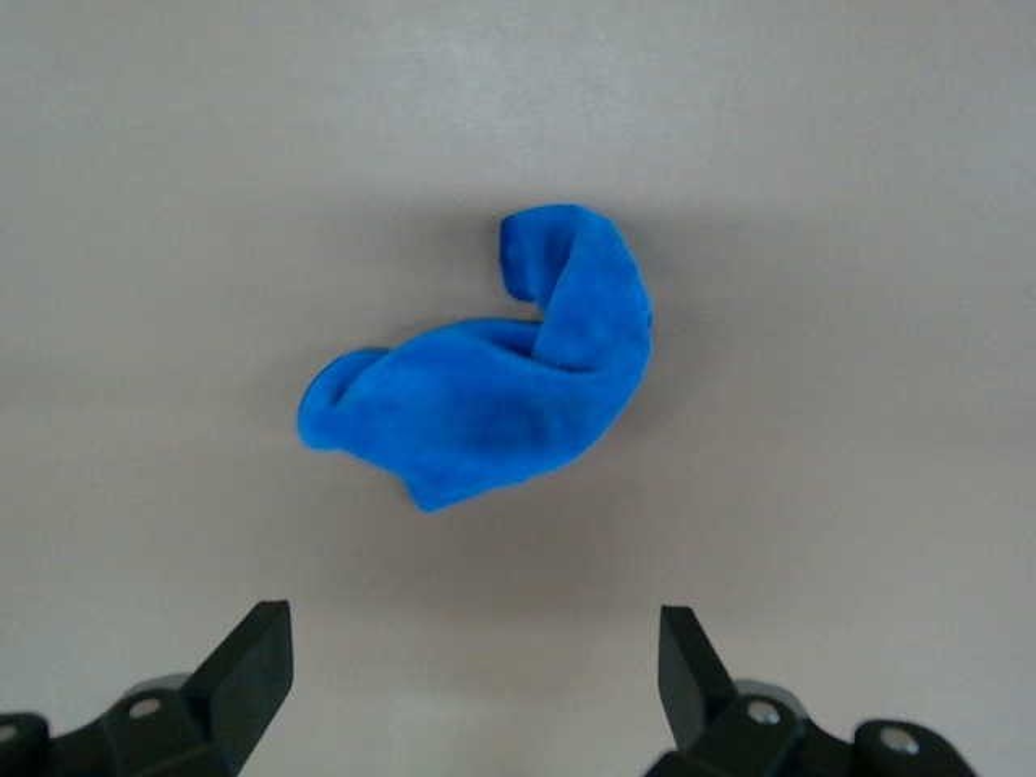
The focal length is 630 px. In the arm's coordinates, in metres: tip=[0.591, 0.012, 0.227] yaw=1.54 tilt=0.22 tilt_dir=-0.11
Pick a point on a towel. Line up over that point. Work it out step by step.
Towel: pixel (479, 405)
Where the gripper would land: (504, 384)
Offset right in the image ~ -0.014 m
Offset up in the image ~ -0.013 m
Image right, in the arm's axes = (cos(yaw), sin(yaw)) = (cos(1.54), sin(1.54)) = (0.031, 1.000)
Image up, in the arm's axes = (-sin(yaw), cos(yaw)) = (-1.000, 0.031)
Move = offset right * image right + offset up * image up = -0.014 * (0.031, 1.000) + (-0.013) * (-1.000, 0.031) = (0.013, -0.014) m
New position = tip + move = (0.591, 0.012) + (0.013, -0.014) = (0.604, -0.002) m
Distance to move = sqrt(0.013**2 + (-0.014)**2) = 0.019 m
Already lined up (within 0.02 m)? 0.019 < 0.02, so yes
